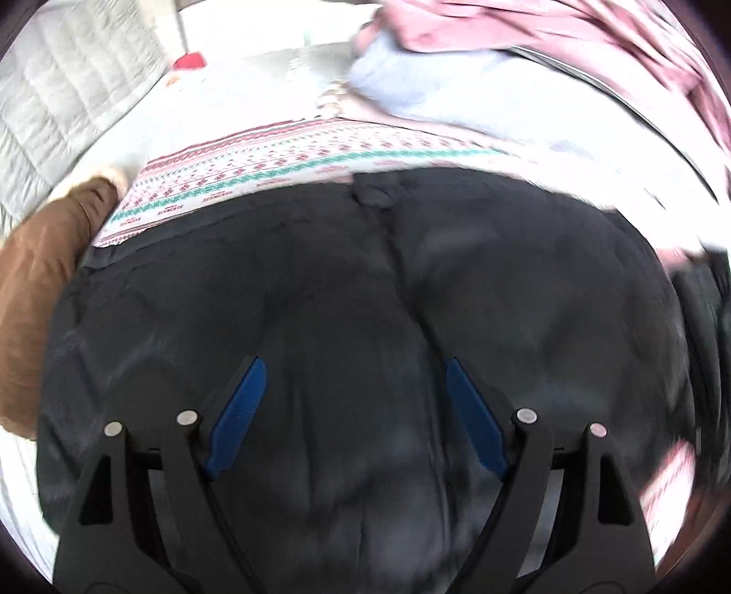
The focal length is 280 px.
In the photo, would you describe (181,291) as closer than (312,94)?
Yes

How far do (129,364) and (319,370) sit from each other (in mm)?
123

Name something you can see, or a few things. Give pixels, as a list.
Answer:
- brown fur-trimmed coat (50,256)

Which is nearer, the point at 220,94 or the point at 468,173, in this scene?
the point at 468,173

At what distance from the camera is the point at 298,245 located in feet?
0.618

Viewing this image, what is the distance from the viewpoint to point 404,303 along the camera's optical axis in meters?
0.164

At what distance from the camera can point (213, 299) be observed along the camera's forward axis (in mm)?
159

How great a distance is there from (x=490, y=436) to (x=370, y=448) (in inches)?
2.90

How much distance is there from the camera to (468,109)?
0.990 ft

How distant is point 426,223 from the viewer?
199 mm

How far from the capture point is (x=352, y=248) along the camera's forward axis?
7.41 inches

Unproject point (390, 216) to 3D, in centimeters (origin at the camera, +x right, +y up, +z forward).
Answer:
(2.7, 5.8, 21.5)

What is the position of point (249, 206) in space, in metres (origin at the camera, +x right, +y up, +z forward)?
(-0.091, 0.072, 0.220)

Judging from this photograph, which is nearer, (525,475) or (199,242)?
(525,475)

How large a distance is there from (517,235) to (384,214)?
0.350 feet

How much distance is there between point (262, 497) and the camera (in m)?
0.106

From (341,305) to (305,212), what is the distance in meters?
0.092

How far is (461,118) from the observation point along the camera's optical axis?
0.317 meters
